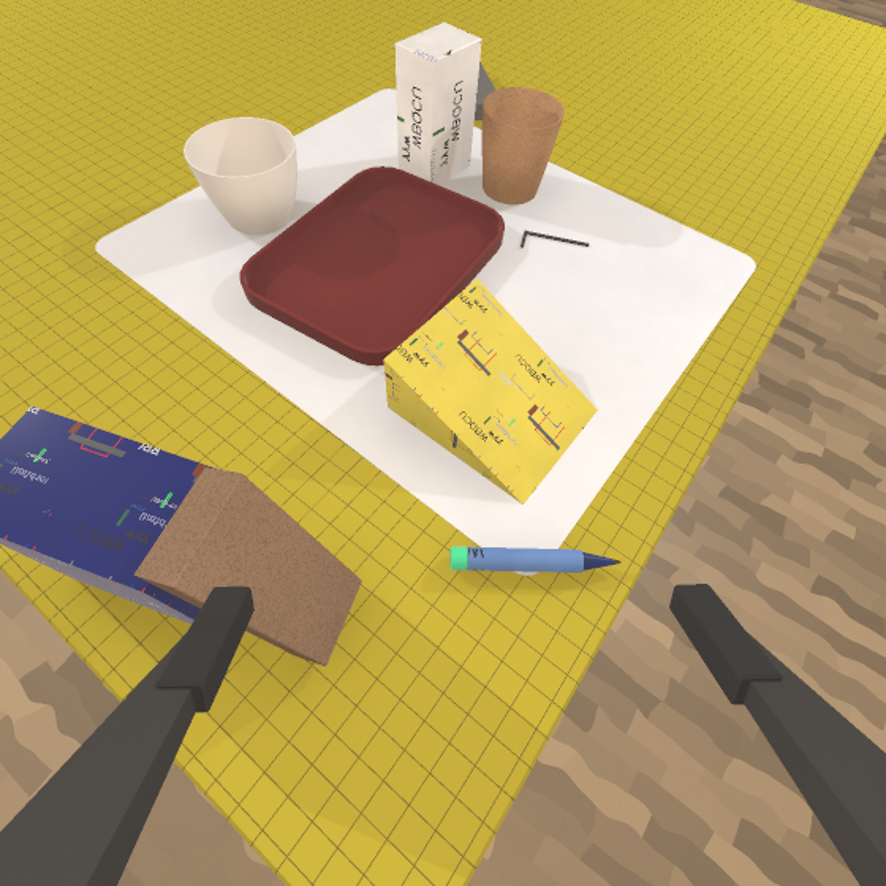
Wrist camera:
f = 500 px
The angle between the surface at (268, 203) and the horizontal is 76 degrees.
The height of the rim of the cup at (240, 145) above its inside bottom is 5.1 centimetres.
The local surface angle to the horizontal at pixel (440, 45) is 0 degrees.
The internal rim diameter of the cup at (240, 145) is 8.1 centimetres.
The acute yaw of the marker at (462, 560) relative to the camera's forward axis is 86 degrees.
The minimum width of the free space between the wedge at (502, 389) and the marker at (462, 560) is 3.1 centimetres.
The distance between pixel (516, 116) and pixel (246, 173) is 24.8 centimetres.
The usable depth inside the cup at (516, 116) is 6.8 centimetres.
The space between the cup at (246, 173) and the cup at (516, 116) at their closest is 15.7 centimetres.
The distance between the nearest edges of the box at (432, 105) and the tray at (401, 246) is 0.7 centimetres.
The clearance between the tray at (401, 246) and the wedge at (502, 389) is 2.1 centimetres.
